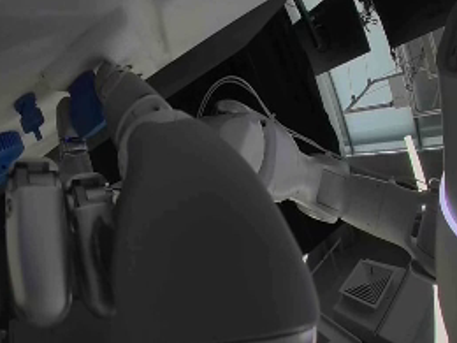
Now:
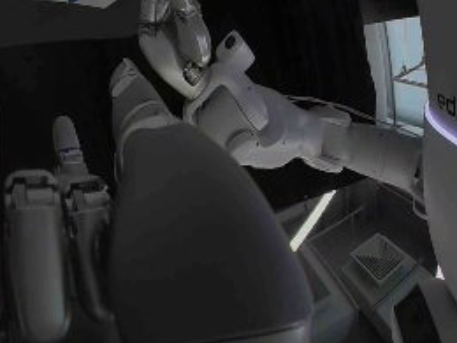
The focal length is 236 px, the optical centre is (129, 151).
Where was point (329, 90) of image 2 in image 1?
hidden
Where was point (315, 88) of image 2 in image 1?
hidden
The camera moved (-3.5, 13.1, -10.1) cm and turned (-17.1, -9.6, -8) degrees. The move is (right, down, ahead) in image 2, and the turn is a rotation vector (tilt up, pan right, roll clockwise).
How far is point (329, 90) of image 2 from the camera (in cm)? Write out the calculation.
Match in image 1: hidden, so can't triangulate
Estimated depth ~ 117.8 cm
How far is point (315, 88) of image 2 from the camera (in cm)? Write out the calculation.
Match in image 1: hidden, so can't triangulate
Estimated depth ~ 123.1 cm
